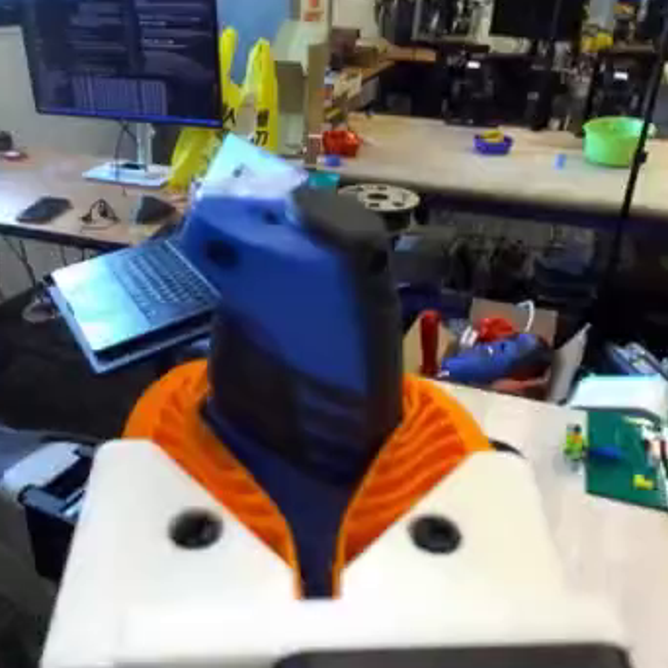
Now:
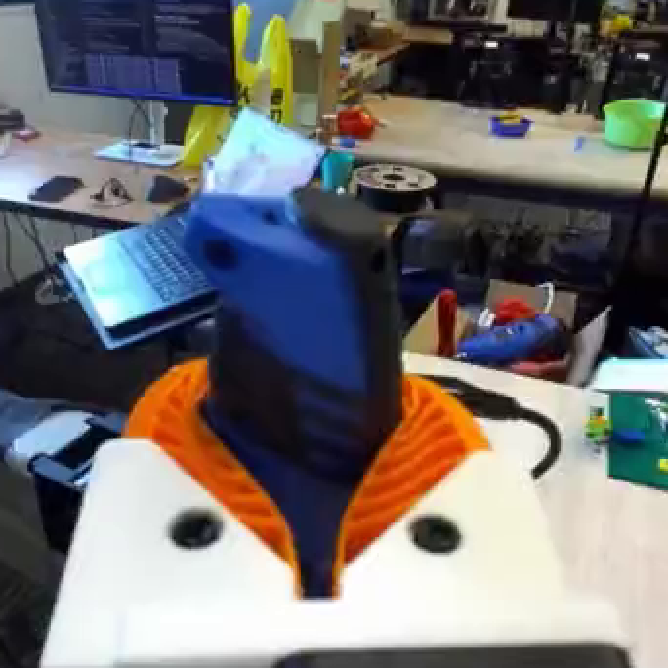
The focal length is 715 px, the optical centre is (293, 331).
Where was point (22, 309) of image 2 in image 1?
[10, 327]
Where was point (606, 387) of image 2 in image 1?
[584, 404]
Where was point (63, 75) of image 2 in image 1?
[50, 97]
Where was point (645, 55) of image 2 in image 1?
[623, 74]
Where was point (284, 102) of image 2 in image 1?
[269, 123]
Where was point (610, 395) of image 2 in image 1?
[588, 412]
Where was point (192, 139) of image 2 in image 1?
[179, 160]
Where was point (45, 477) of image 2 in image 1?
[35, 508]
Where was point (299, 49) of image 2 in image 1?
[285, 70]
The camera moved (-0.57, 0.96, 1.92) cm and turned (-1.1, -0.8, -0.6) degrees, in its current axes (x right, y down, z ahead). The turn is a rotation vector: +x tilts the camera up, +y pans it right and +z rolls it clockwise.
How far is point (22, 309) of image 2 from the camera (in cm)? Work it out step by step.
Match in image 1: (10, 327)
Lens distortion: small
Without the rotation = (10, 327) rotated by (1.1, 0.8, 0.6) degrees = (22, 310)
Parallax in y = 310 - 309 = 1 px, too small to triangulate
Depth ~ 295.3 cm
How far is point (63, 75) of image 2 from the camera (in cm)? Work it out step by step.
Match in image 1: (50, 97)
Lens distortion: small
Without the rotation = (50, 97) rotated by (1.1, 0.8, 0.6) degrees = (62, 80)
Parallax in y = 80 - 75 = 5 px, too small to triangulate
Depth ~ 208.7 cm
